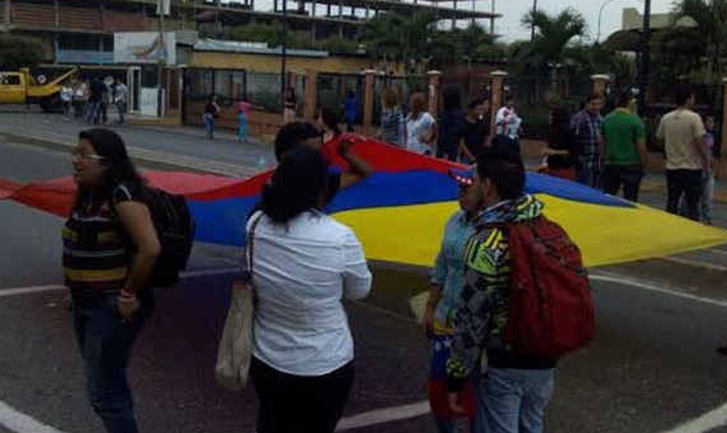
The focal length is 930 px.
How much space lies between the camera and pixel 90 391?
408 cm

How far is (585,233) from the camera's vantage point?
262 inches

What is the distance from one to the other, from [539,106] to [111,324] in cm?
2324

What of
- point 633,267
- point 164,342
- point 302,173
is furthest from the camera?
point 633,267

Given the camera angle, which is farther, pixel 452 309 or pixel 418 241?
pixel 418 241

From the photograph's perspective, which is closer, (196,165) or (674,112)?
(674,112)

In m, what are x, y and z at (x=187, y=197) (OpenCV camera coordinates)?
(-1.31, -0.14, 6.95)

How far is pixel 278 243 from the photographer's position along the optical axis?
10.4 ft

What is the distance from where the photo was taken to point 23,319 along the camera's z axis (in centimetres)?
724

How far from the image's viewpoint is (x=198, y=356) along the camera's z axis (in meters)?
6.36

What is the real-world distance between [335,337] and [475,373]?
0.62 m

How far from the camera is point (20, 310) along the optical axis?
24.6 ft

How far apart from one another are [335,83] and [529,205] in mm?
32003

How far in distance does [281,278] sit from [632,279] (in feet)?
23.4

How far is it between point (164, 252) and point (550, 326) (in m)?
1.69

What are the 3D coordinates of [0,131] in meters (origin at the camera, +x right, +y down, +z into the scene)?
(-10.17, -2.39, 26.37)

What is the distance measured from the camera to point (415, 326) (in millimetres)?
7355

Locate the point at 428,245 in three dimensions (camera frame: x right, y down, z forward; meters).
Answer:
(0.48, 0.22, 6.92)

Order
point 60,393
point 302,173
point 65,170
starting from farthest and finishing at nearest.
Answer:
point 65,170
point 60,393
point 302,173

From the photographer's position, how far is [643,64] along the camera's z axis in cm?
2104

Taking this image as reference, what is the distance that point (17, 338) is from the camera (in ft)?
22.1

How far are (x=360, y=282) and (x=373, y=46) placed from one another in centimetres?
4782

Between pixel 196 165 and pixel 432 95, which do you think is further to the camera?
pixel 432 95
